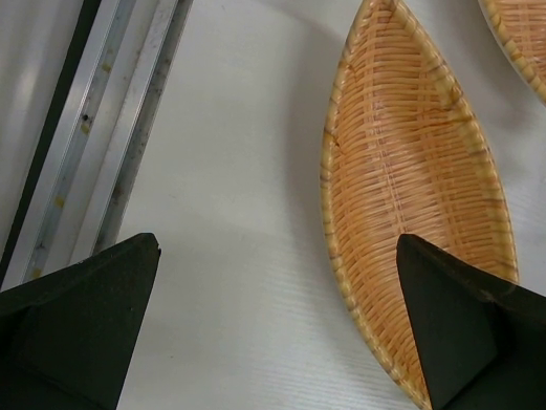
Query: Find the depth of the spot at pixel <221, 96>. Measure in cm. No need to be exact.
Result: It's about 23 cm away.
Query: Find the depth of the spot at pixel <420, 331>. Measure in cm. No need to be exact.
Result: It's about 12 cm away.
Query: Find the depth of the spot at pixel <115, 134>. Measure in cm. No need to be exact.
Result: It's about 24 cm away.
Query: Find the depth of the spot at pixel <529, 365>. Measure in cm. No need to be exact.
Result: It's about 6 cm away.
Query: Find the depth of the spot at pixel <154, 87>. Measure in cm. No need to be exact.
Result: It's about 23 cm away.
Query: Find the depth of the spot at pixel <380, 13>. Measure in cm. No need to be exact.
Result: It's about 20 cm away.
